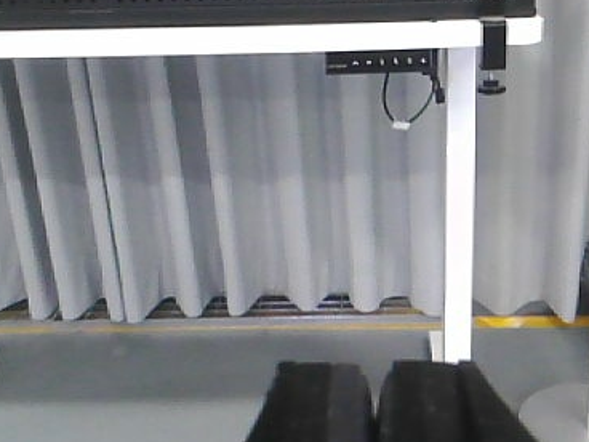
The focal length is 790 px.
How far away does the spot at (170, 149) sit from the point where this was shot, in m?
The depth is 1.776 m.
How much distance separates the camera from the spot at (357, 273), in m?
The depth is 1.873 m.
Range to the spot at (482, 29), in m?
Roughly 0.916 m from the viewpoint.
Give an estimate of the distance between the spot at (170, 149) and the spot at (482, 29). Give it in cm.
Straight line: 99.3 cm.
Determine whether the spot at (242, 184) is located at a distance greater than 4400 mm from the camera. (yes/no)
No
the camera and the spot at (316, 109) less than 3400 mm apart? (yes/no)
Yes
